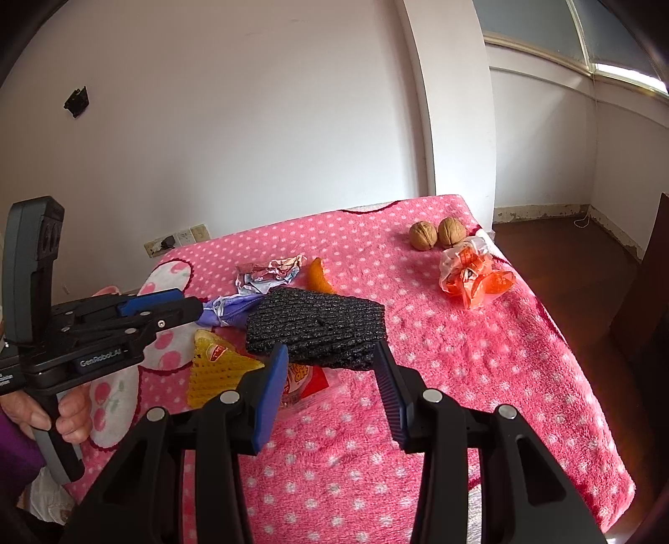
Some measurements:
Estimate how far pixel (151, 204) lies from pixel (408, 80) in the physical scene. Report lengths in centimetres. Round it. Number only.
122
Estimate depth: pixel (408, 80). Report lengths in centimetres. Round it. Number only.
68
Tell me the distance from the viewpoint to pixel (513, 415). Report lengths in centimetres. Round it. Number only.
6
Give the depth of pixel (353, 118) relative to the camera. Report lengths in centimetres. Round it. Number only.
79
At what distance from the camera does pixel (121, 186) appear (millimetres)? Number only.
877
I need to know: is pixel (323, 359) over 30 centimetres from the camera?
Nope.
